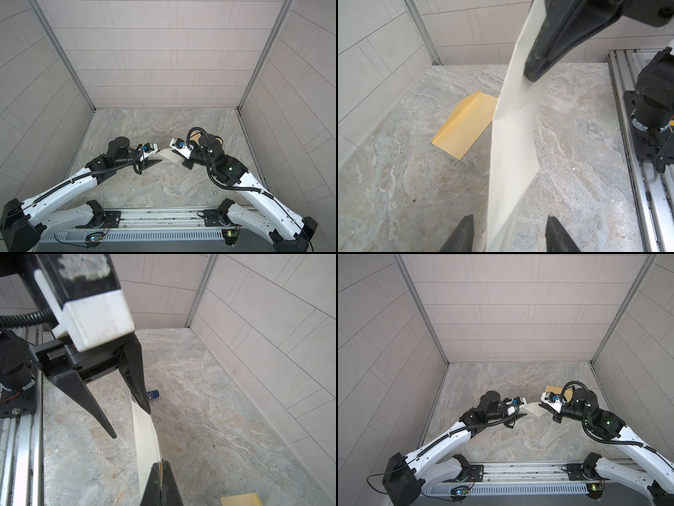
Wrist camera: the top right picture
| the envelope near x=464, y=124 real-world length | 21.8 cm |
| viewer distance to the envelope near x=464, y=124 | 49.9 cm |
